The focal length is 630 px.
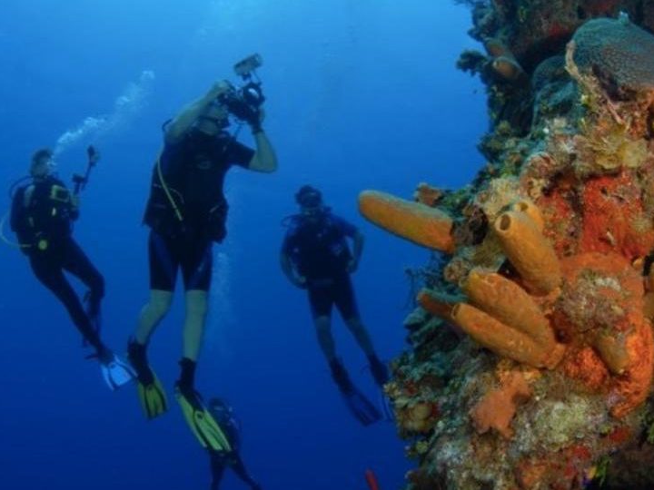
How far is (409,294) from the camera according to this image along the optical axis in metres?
4.45

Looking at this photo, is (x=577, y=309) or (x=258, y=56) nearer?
(x=577, y=309)

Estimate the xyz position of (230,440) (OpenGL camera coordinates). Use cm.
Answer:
(-131, -267, -872)

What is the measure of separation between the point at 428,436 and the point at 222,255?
258ft

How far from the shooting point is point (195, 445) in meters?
70.0

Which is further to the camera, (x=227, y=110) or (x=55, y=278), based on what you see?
(x=55, y=278)

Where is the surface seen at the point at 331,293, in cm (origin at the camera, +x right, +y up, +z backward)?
(9, -85, -1110)

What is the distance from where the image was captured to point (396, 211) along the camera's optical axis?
9.44 ft

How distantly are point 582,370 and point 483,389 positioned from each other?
410 mm

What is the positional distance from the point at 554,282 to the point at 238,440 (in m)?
9.48

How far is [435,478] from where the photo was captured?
9.44 ft

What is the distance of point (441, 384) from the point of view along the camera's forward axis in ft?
10.5

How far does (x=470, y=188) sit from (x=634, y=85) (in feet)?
3.31

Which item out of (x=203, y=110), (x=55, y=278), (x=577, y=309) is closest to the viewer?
(x=577, y=309)

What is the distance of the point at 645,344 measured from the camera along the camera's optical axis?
252 centimetres

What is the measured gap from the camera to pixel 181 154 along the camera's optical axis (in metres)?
7.78

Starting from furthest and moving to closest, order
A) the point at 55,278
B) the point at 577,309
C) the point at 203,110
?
the point at 55,278 > the point at 203,110 > the point at 577,309

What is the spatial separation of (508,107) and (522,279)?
2.85m

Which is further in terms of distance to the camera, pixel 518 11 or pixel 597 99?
pixel 518 11

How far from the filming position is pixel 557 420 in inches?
100.0

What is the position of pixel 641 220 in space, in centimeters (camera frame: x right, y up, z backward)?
(135, 11, -266)

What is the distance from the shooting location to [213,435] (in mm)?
7650

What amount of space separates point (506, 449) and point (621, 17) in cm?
245
